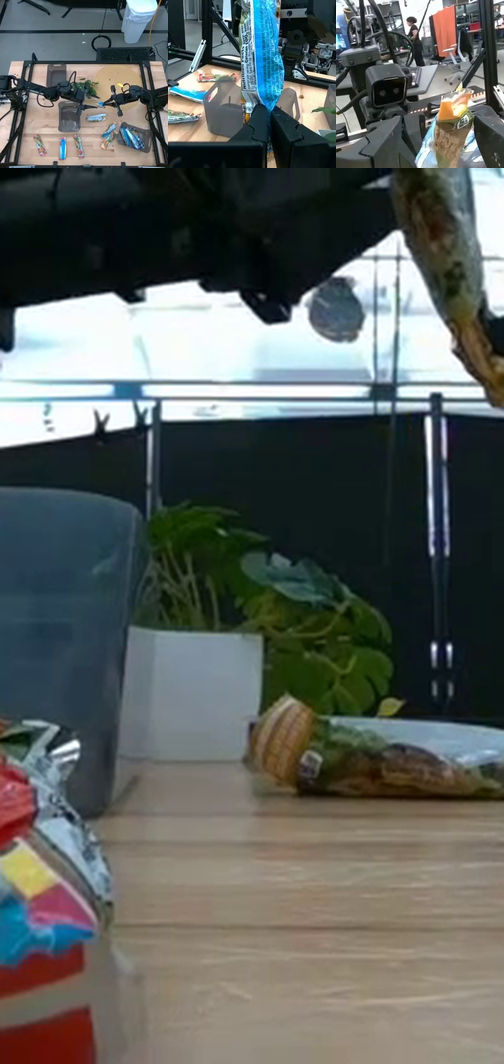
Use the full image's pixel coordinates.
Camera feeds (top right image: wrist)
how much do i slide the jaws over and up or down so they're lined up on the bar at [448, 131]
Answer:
Right 0.006 meters, then down 0.002 meters.
